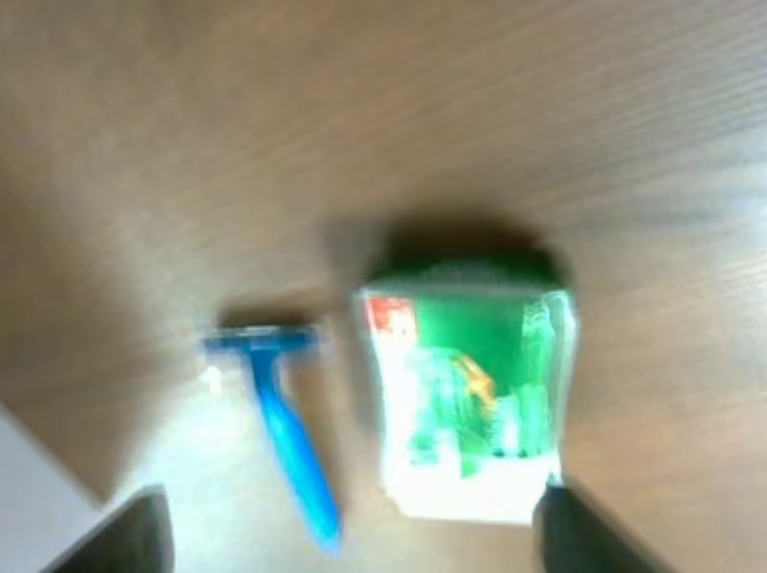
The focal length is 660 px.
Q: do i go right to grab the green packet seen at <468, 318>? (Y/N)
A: Y
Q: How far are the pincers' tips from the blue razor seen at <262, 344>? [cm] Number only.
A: 13.0
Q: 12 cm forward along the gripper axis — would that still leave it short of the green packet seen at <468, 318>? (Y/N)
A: N
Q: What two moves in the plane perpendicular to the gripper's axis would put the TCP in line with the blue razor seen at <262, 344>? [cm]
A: left by 2.4 and down by 3.9
